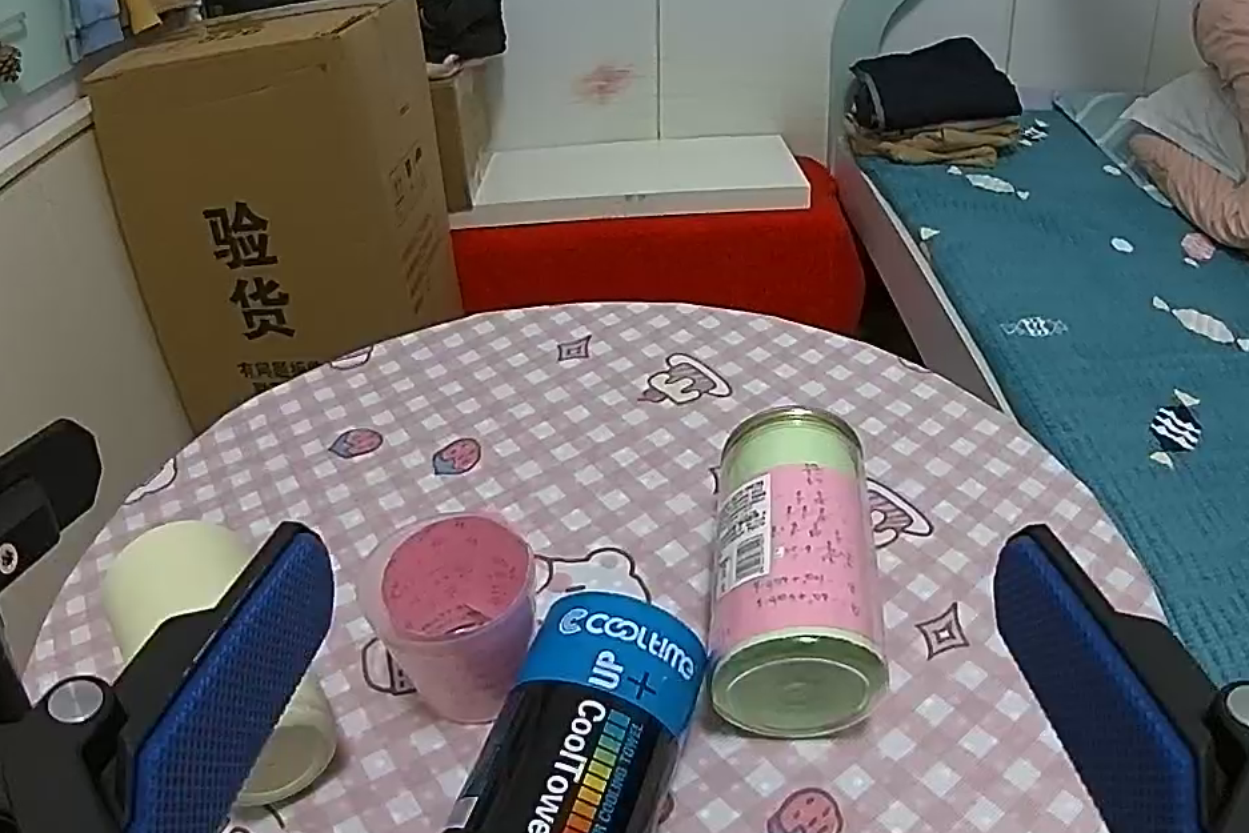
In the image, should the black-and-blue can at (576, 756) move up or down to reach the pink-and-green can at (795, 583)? Up.
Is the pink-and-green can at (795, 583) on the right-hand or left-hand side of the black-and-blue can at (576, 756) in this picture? Right.
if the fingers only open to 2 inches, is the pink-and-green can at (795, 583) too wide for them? Yes.
